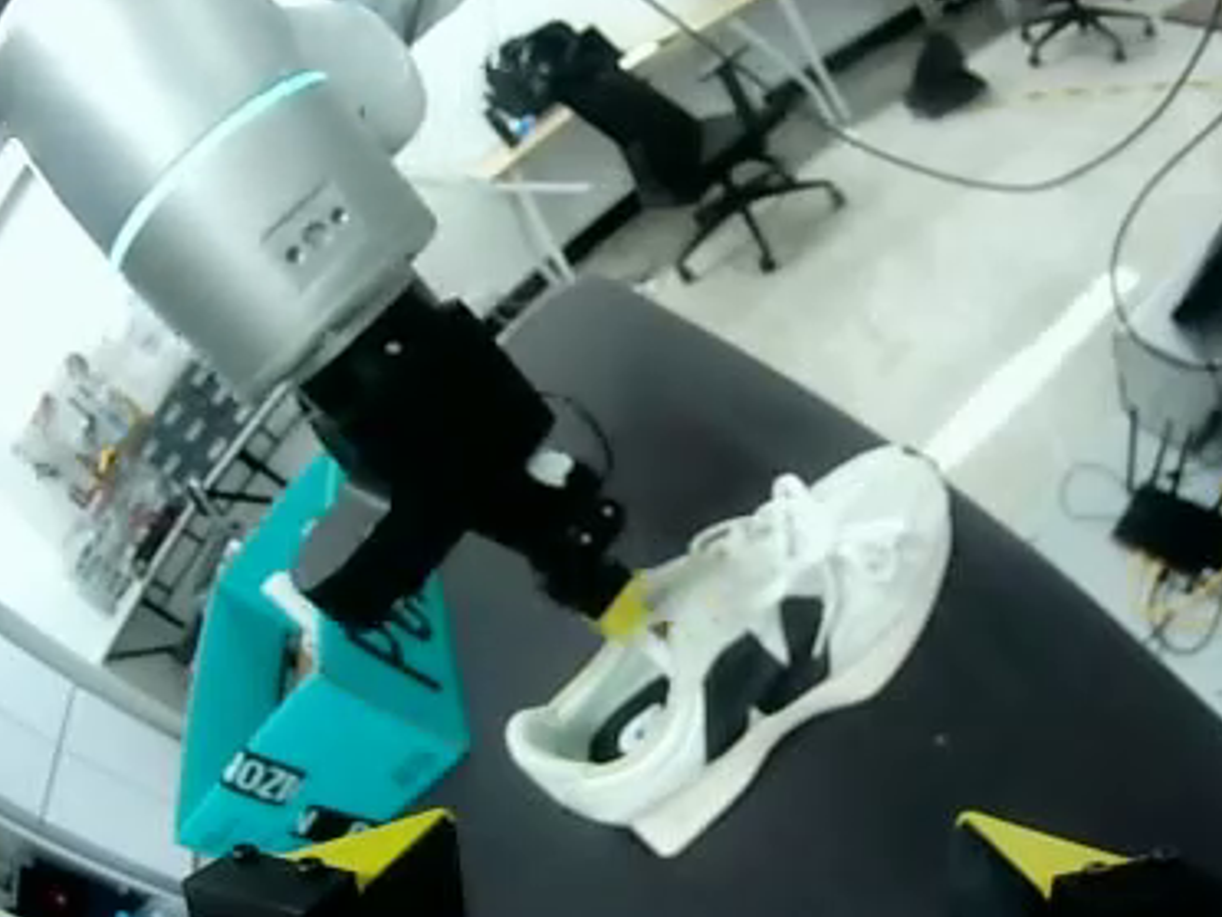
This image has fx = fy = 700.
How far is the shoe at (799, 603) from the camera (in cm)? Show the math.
Physical span ≈ 27.9 cm
Edges: (559, 799), (944, 487)
Apparent span = √((944 - 559)² + (799 - 487)²) = 496 px
Depth = focal length · physical span / apparent span = 700 · 27.9 / 496 = 39.4 cm
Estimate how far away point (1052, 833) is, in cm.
29.2
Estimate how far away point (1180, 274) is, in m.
0.896
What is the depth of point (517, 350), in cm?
95.4
